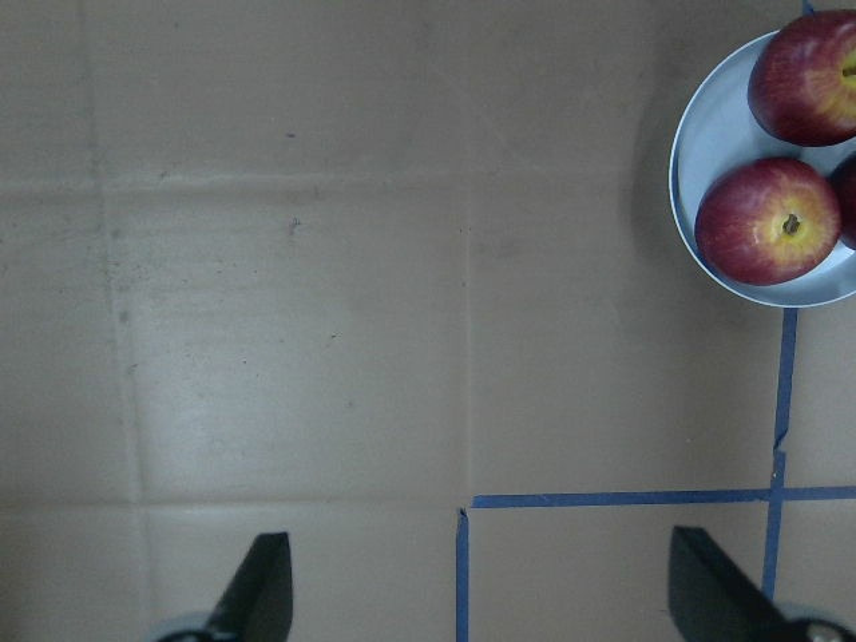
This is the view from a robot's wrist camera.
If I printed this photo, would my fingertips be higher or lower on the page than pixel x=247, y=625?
higher
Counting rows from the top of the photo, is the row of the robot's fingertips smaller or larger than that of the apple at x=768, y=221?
larger
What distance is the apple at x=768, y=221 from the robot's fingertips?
about 0.301 m
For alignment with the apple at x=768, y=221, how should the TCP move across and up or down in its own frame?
right by 0.185 m, up by 0.096 m
